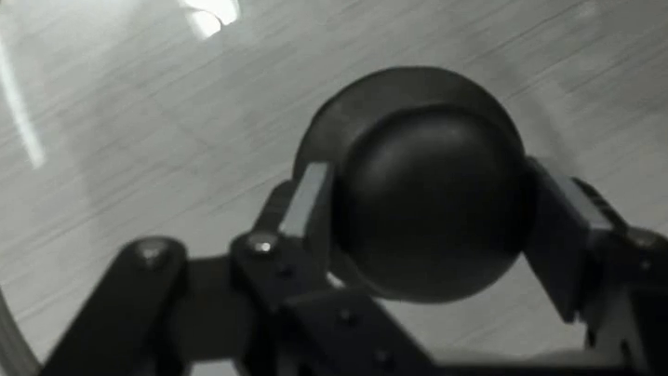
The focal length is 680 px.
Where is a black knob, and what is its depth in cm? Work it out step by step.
Location: (414, 135)
Endpoints: (375, 74), (462, 297)
Size in pixels = √((462 − 375)² + (297 − 74)²) = 239 px
True size ≈ 5.6 cm
Distance = focal length × true size / size in pixels = 680 × 5.6 / 239 = 15.9 cm
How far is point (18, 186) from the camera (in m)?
0.271
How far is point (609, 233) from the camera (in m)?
0.129
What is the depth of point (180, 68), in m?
0.269
